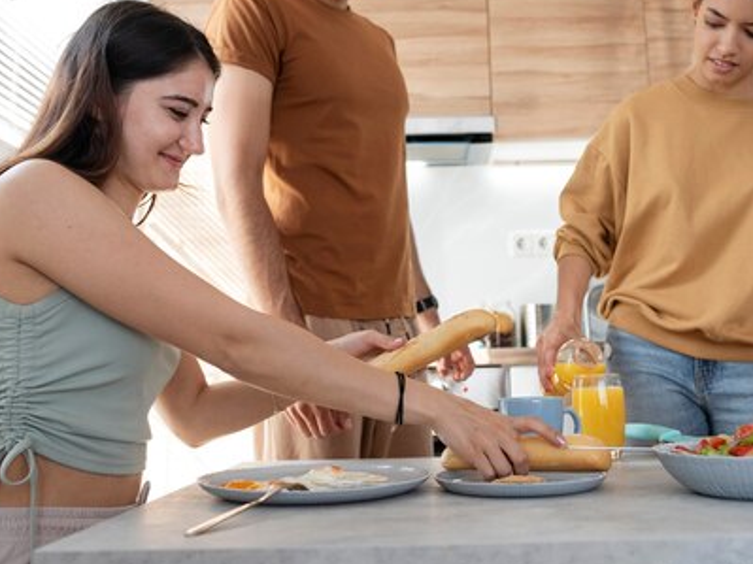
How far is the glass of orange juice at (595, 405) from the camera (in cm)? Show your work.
Endpoints: (607, 373), (607, 446)
Actual size: about 8.9 cm
Apparent size = 446 - 373 = 73 px
Focal length: about 900 px
Depth = focal length * actual size / apparent size = 900 * 8.9 / 73 = 109.7 cm
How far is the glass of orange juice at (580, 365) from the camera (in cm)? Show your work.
Endpoints: (548, 393), (604, 360)
Actual size: about 8.9 cm
Apparent size = sqrt((604 - 548)^2 + (393 - 360)^2) = 65 px
Depth = focal length * actual size / apparent size = 900 * 8.9 / 65 = 123.2 cm
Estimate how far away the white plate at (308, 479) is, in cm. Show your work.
Endpoints: (197, 482), (425, 482)
Actual size: about 20.4 cm
Apparent size = 425 - 197 = 228 px
Depth = focal length * actual size / apparent size = 900 * 20.4 / 228 = 80.5 cm
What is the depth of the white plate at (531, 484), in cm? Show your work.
Endpoints: (436, 483), (603, 484)
Actual size: about 14.1 cm
Apparent size = sqrt((603 - 436)^2 + (484 - 483)^2) = 167 px
Depth = focal length * actual size / apparent size = 900 * 14.1 / 167 = 76.0 cm
